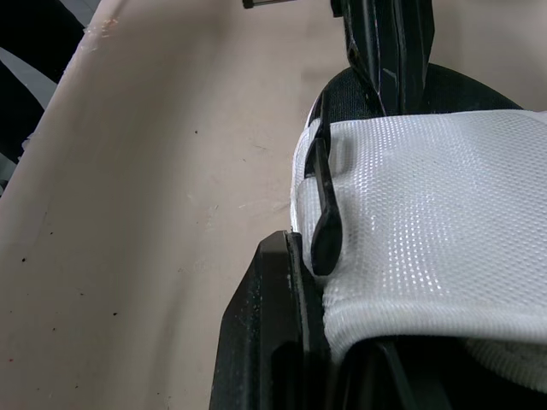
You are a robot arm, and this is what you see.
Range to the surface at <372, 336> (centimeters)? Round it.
around 6 centimeters
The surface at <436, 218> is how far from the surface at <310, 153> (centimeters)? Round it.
around 3 centimeters
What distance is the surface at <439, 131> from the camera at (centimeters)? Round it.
around 8 centimeters
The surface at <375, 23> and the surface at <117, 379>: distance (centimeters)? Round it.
around 14 centimeters
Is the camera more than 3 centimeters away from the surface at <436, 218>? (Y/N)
Y
